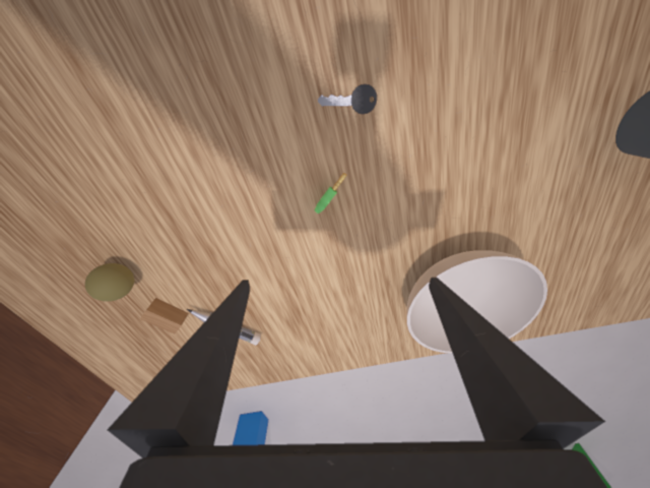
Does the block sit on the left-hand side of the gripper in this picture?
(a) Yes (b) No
a
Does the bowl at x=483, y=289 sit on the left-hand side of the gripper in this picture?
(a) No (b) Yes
a
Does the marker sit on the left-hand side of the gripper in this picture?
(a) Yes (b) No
a
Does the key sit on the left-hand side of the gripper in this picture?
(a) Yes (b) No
b
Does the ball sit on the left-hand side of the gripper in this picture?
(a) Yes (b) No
a
